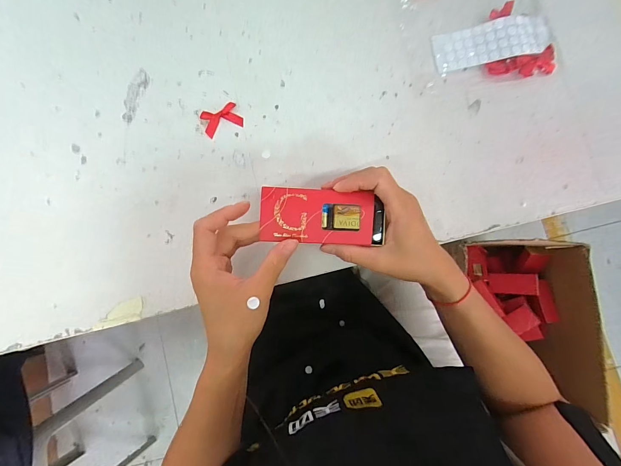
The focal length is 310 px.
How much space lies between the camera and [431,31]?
1.184ft

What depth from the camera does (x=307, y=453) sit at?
0.248m

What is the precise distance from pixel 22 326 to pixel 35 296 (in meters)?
0.034

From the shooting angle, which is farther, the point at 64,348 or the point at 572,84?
the point at 64,348

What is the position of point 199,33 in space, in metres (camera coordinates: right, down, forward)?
(-0.134, -0.242, 0.376)

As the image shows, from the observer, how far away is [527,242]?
0.648m

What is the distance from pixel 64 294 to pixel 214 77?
0.300m

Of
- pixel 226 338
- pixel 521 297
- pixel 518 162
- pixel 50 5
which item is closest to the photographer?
pixel 226 338

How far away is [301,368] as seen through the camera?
1.456 ft

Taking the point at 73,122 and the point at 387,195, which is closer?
the point at 387,195

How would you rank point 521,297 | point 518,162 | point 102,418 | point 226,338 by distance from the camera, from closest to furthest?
point 226,338, point 518,162, point 521,297, point 102,418

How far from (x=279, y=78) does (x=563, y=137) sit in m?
0.331

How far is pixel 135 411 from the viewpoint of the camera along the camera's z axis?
1058 mm

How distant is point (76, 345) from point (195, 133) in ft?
3.692

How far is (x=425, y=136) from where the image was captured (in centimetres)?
35.0

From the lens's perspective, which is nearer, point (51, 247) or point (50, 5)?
point (51, 247)

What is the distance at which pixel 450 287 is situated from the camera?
291 millimetres

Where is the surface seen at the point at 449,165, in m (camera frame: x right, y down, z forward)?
(0.158, -0.077, 0.344)

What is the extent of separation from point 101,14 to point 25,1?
3.90 inches

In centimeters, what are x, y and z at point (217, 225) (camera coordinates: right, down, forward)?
(-7.8, -0.6, 26.1)

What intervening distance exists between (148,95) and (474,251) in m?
0.834

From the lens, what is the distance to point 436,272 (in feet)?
0.950

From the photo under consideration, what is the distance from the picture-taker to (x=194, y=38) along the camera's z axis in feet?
1.232
